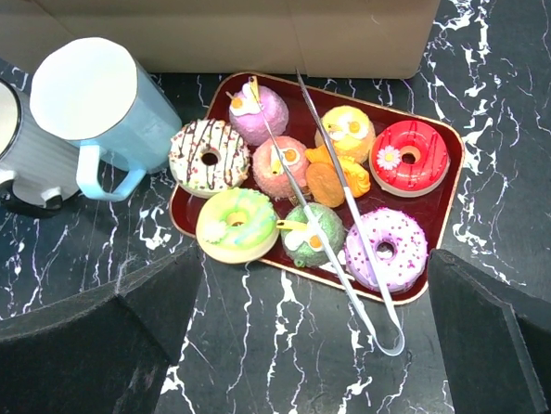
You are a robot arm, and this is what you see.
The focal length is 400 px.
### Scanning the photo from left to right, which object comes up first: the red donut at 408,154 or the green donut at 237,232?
the green donut

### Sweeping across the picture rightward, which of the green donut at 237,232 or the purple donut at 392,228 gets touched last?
the purple donut

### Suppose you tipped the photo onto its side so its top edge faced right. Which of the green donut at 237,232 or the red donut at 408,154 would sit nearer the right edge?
the red donut

